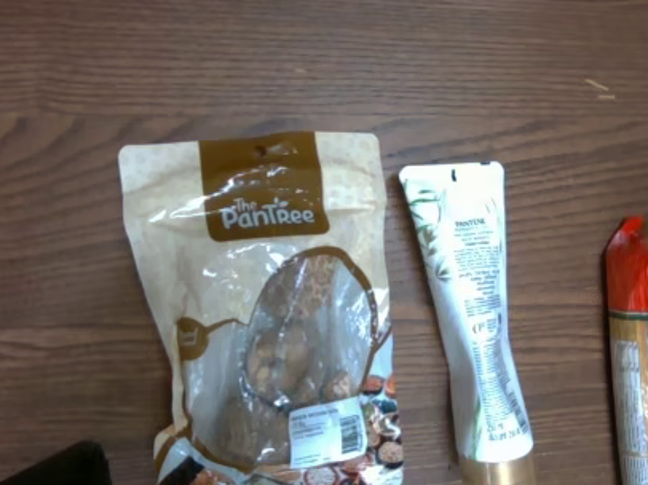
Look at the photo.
[request] Turn the picture a full 360 degrees. Is the gold cap at <497, 481> now to the left or right of the package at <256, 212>?
[reply] Right.
[request] Which border of the frame, right or left, lies nearest the gold cap at <497, 481>?
[reply] Right.
